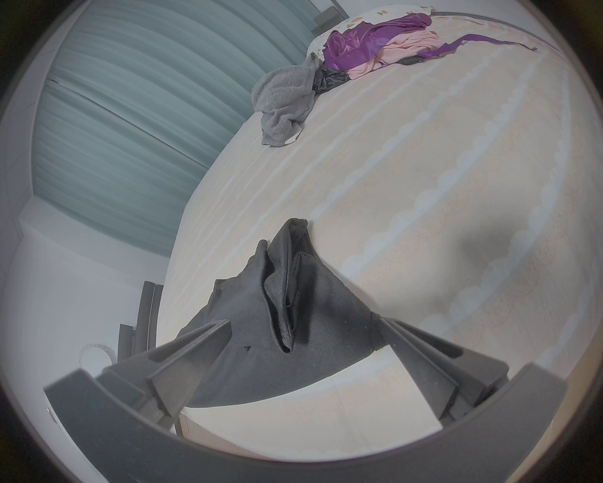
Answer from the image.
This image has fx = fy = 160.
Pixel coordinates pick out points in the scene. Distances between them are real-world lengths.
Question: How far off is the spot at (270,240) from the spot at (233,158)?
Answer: about 21.9 inches

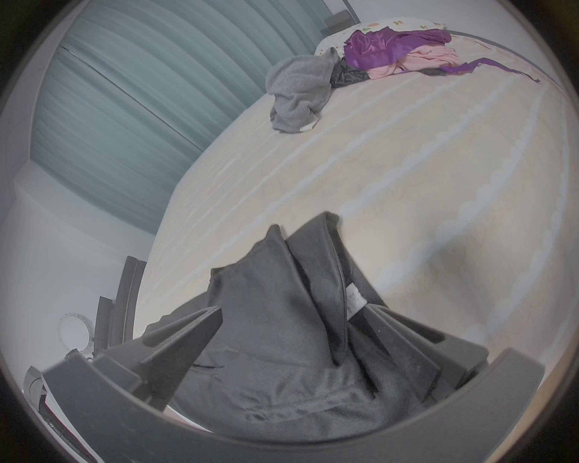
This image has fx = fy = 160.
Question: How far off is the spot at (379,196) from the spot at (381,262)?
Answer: about 2.6 inches

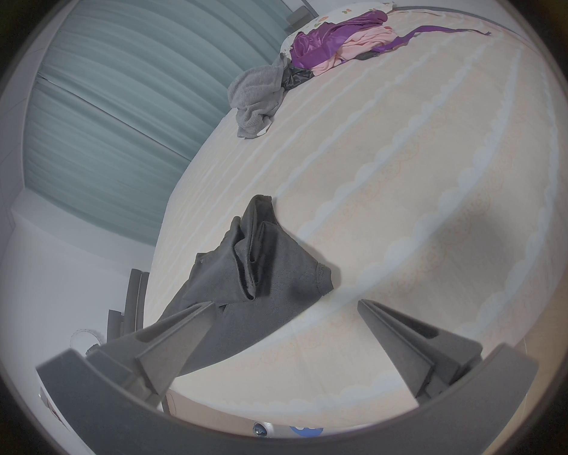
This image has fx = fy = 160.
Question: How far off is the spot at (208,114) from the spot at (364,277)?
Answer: about 64.6 inches

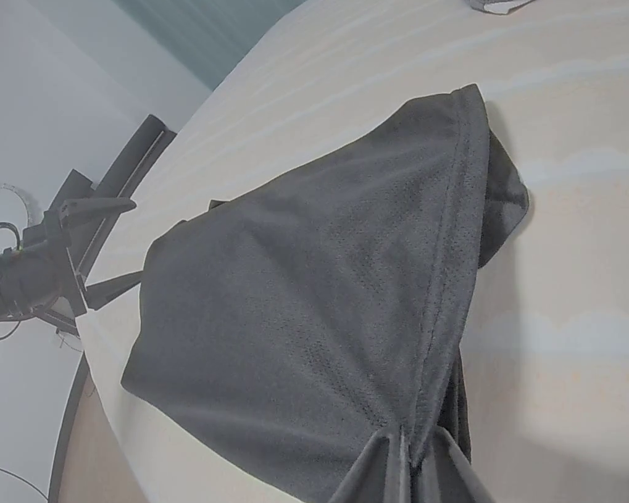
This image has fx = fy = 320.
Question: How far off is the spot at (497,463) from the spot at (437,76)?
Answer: about 9.6 inches

